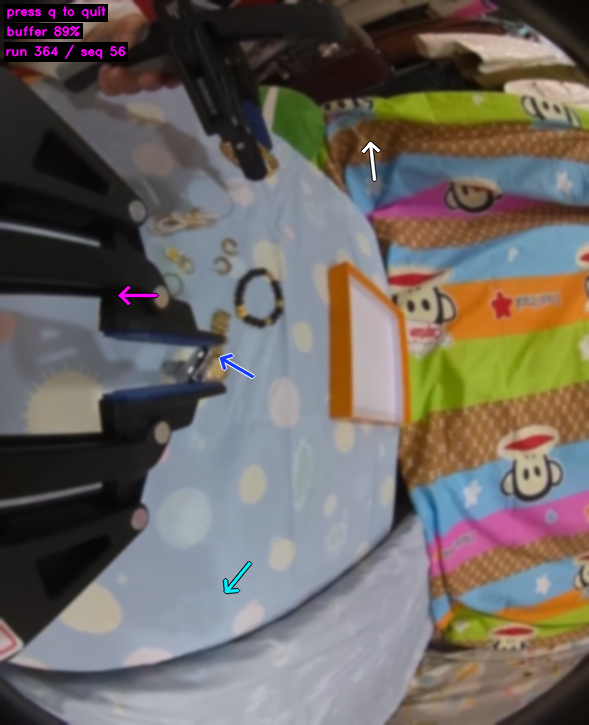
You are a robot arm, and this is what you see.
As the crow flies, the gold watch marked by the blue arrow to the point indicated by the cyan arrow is 20.7 centimeters.
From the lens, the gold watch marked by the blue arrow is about 22.4 centimeters away.
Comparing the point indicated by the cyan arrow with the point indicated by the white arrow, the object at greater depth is the point indicated by the white arrow.
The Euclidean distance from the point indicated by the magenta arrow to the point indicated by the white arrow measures 78.4 centimeters.
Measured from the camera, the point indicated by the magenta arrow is 6.2 centimeters away.
